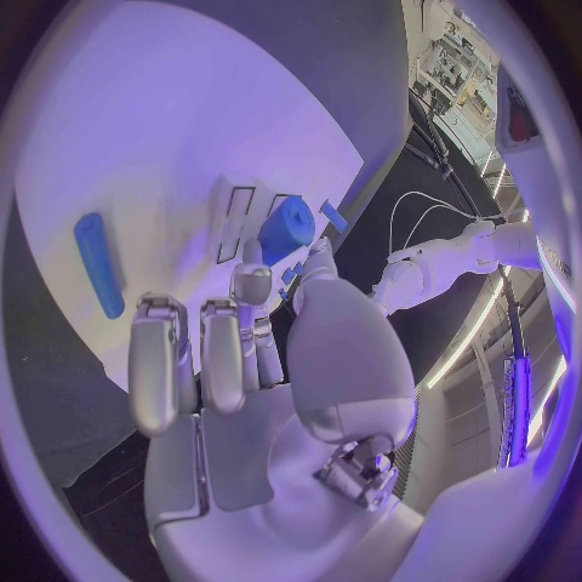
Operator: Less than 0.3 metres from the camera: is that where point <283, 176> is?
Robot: yes
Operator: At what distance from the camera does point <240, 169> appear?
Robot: 0.097 metres
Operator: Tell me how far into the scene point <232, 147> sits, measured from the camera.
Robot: 0.081 metres
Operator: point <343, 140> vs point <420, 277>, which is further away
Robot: point <420, 277>
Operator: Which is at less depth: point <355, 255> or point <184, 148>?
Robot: point <184, 148>
